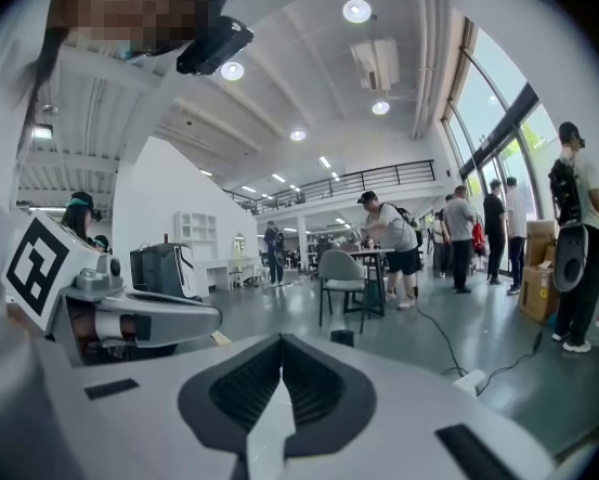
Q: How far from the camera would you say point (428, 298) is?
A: ~1999 millimeters
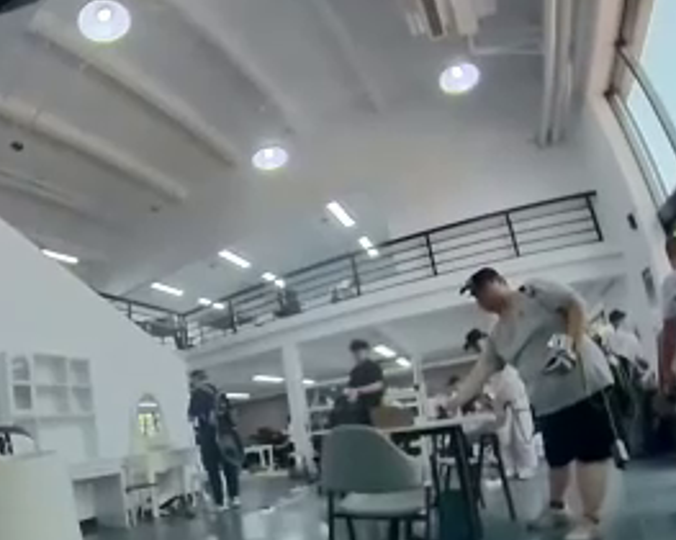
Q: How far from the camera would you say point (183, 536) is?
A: ~2455 millimeters
